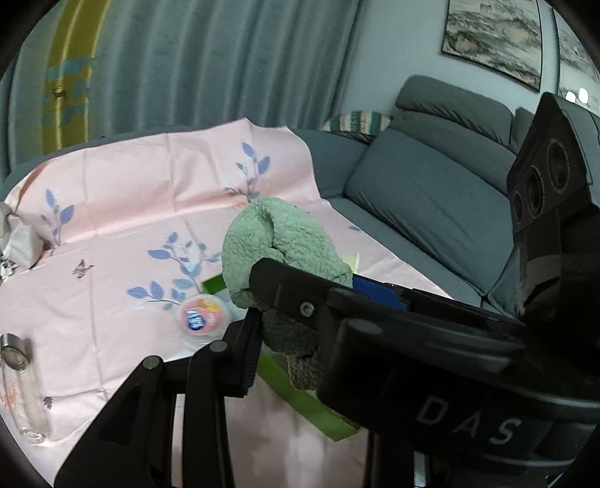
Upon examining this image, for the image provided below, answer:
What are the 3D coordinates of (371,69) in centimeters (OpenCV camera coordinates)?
(43.6, -107.3, 105.0)

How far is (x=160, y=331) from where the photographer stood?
0.281 m

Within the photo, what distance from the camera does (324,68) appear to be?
1.076 m

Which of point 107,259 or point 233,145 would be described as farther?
point 233,145

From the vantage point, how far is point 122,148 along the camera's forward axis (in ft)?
1.375

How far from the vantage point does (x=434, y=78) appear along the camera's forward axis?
2.631ft

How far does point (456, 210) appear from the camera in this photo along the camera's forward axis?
628 millimetres

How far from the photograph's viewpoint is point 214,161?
579 millimetres

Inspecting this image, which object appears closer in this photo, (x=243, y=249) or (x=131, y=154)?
(x=243, y=249)

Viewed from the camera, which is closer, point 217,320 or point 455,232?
point 217,320

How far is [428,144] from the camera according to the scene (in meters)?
0.749

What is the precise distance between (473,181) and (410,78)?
2.072ft

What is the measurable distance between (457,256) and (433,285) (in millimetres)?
180

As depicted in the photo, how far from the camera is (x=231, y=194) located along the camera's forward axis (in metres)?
0.617

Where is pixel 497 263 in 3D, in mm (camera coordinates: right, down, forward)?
(650, 60, 547)

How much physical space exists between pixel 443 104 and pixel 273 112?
85.9cm

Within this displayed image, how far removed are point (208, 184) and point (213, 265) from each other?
275mm

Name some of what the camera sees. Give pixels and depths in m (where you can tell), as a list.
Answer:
- pink sheet (131,210): 0.463 m
- grey sofa (431,195): 0.678 m
- fuzzy sage-green cloth (278,243): 0.111 m
- glass bottle (18,382)
- pink-lidded jar (203,316): 0.214 m
